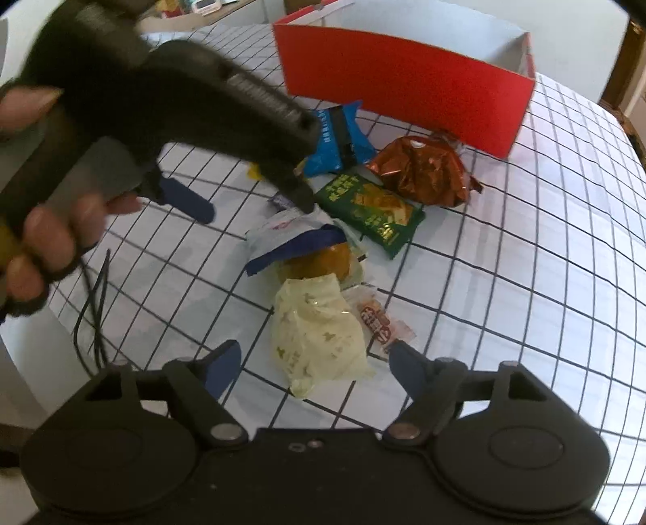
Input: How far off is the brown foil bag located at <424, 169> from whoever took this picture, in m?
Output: Roughly 0.209 meters from the viewpoint.
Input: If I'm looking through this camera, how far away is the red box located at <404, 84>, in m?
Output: Close to 0.244 meters.
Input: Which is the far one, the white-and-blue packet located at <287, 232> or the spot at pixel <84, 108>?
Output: The more distant is the white-and-blue packet located at <287, 232>.
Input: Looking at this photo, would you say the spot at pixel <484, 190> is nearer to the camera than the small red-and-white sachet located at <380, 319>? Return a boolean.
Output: false
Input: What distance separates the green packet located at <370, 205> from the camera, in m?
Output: About 0.233 meters.
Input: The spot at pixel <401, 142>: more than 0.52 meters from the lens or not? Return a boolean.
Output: false
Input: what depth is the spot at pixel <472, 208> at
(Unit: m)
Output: Approximately 0.236 meters.
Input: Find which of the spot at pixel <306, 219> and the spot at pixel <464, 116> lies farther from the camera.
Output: I'd go with the spot at pixel <464, 116>.
